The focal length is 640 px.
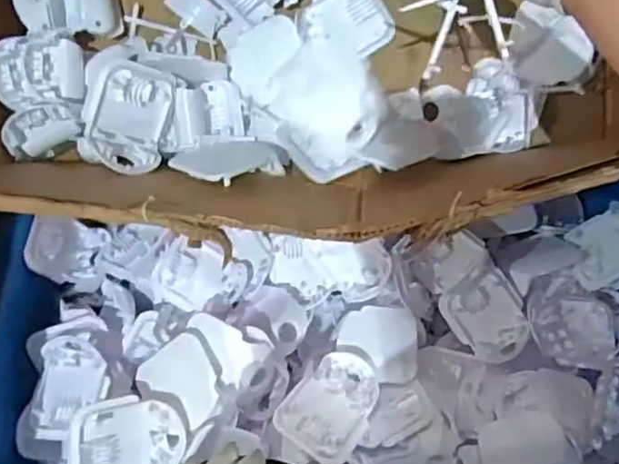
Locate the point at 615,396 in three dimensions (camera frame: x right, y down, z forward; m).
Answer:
(0.347, 0.185, 0.704)

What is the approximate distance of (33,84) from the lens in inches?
26.14

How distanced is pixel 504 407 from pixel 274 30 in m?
0.51

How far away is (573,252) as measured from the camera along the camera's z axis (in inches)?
31.03

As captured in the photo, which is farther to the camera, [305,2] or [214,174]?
[305,2]

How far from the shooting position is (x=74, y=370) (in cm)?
77.7

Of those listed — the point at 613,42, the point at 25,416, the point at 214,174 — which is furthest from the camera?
the point at 25,416

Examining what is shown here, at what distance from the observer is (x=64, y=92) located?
2.223ft

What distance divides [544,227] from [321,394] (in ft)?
1.22

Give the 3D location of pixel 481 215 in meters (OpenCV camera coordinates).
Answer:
(0.139, -0.013, 0.499)

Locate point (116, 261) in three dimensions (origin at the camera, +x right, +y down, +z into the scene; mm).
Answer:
(-242, 35, 860)

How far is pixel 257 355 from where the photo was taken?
0.72 metres

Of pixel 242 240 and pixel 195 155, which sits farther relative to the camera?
pixel 242 240

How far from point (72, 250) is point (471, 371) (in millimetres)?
527

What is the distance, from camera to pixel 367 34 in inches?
27.73

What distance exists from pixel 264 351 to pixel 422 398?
18.4 centimetres

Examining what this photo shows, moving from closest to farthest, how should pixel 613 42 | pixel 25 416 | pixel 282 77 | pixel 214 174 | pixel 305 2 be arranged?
pixel 613 42 → pixel 282 77 → pixel 214 174 → pixel 305 2 → pixel 25 416

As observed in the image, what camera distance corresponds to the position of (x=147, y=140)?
67.4cm

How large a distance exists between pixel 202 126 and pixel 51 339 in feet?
1.00

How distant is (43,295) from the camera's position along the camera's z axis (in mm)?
835

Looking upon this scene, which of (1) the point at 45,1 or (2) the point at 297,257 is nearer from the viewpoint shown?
(1) the point at 45,1

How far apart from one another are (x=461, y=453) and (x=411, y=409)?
85 mm

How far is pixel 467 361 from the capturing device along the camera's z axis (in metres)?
0.75
